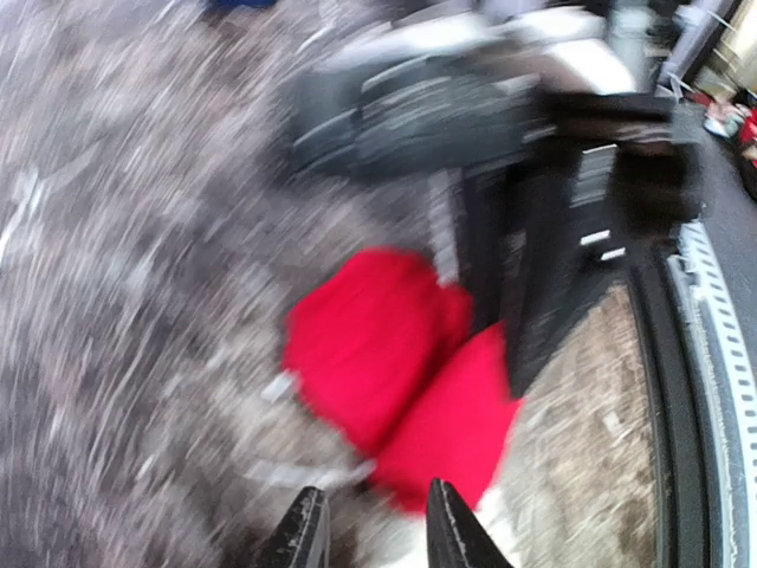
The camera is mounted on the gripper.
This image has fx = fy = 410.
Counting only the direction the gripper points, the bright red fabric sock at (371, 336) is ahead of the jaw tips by 0.07 metres.
